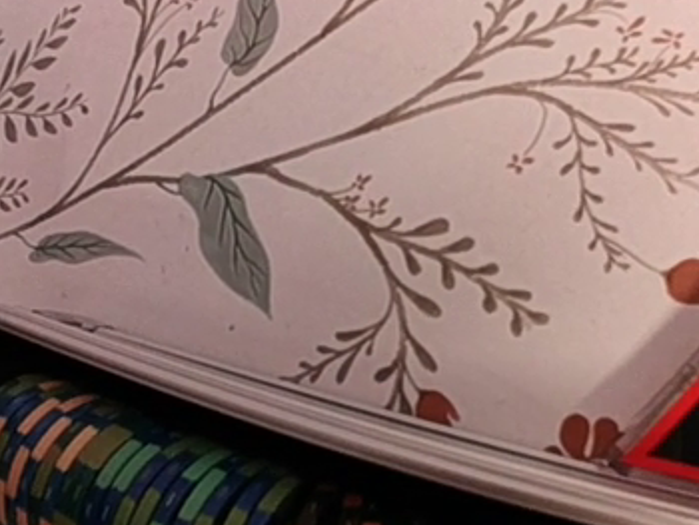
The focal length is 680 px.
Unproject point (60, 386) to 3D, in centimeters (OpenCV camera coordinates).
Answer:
(-6.0, 2.5, 13.1)

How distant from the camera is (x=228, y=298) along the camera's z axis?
0.152 metres

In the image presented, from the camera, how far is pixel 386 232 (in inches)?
5.50

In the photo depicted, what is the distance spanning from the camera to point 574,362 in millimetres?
123

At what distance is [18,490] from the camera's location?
0.114m

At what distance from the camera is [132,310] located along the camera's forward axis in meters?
0.162

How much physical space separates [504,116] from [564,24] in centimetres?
2.4

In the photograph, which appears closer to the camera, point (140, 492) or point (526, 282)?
point (140, 492)

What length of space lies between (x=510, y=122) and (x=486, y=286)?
0.110 feet

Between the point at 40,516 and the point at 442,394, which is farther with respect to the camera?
the point at 442,394

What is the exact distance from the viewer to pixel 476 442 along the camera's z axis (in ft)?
0.416

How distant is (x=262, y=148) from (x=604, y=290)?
0.081 m

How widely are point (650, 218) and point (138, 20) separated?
5.47 inches

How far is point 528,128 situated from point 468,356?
0.154ft

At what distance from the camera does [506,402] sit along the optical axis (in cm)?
12.7

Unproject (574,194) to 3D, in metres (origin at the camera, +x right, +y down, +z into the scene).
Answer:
(0.043, -0.014, 0.126)

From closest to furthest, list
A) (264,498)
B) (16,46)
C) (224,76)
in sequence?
(264,498)
(224,76)
(16,46)

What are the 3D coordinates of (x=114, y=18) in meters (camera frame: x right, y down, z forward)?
(-0.067, -0.069, 0.177)

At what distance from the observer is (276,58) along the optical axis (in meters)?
0.155

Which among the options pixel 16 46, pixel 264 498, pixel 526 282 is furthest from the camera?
pixel 16 46

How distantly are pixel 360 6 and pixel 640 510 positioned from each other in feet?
0.390

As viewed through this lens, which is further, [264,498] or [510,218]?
[510,218]

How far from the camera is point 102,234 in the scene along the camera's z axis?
0.169 m
